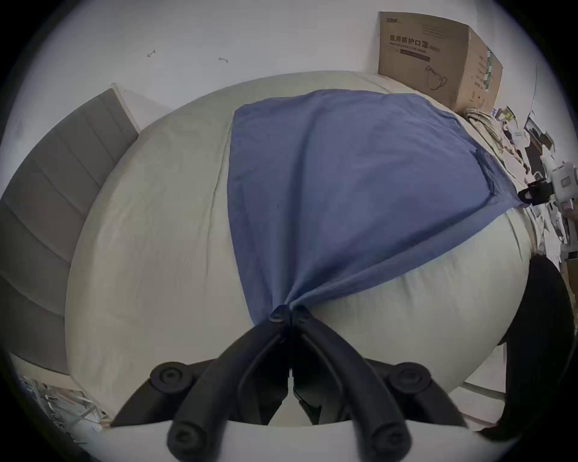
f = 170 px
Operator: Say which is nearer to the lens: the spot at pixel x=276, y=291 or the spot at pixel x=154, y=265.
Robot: The spot at pixel x=276, y=291.
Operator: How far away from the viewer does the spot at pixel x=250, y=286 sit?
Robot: About 5.4 inches.
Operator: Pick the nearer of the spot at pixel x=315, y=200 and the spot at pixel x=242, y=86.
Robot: The spot at pixel x=315, y=200.
